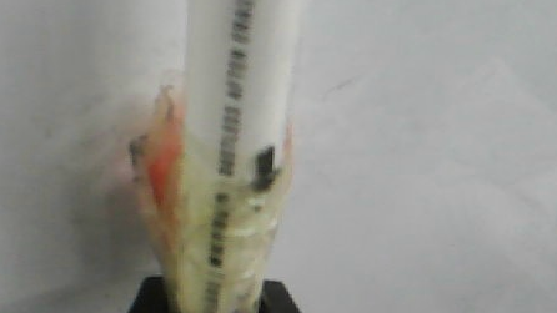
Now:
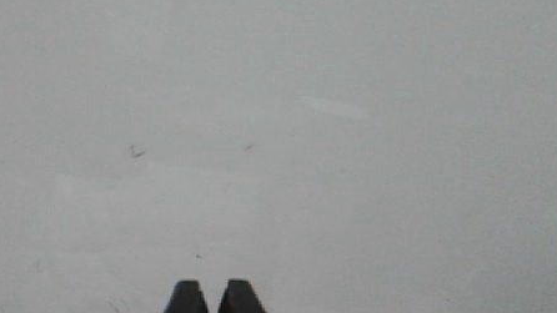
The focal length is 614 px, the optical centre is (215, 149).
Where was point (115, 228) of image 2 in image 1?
out of view
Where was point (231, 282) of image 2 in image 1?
on the gripper
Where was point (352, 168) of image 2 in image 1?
out of view
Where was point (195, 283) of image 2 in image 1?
on the gripper
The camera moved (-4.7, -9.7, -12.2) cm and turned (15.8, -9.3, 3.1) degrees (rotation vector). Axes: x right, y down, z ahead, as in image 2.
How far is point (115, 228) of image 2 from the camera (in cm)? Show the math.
In image 1: out of view, so can't triangulate
Depth ~ 16.4 cm
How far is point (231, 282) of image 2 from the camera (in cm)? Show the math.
In image 1: it moves with the camera, so can't triangulate
Depth ~ 11.2 cm
